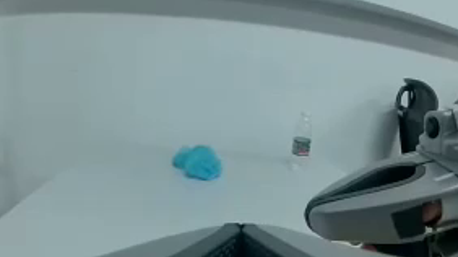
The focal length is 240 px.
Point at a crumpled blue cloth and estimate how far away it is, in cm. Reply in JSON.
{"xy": [197, 165], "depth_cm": 74.9}
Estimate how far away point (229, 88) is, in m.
1.14
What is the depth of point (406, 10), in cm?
100.7
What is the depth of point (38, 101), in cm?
105.8
